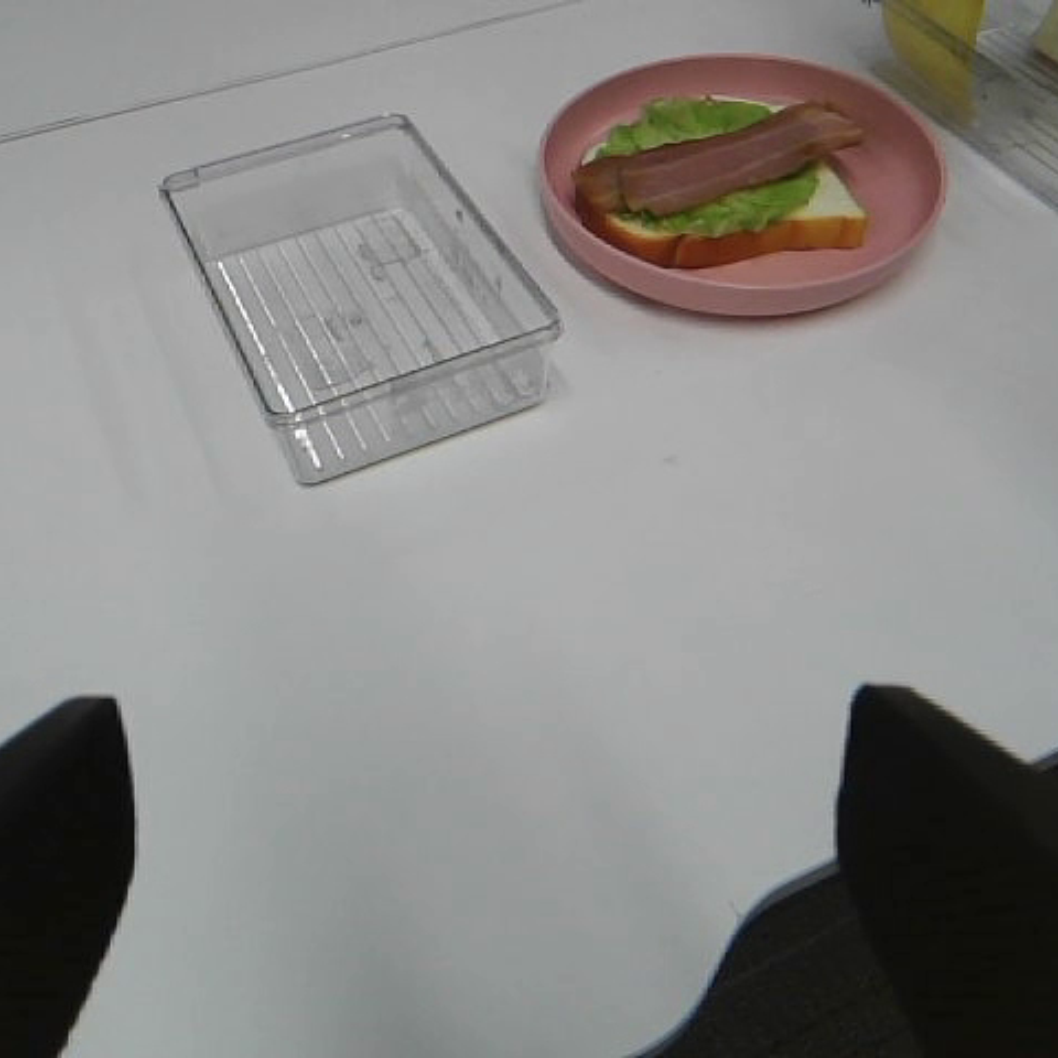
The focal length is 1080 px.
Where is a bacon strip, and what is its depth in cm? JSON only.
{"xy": [671, 177], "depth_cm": 55.1}
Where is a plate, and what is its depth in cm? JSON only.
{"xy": [895, 175], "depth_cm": 58.2}
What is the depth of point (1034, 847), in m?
0.09
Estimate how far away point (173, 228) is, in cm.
59.8
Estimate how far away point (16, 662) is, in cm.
42.0
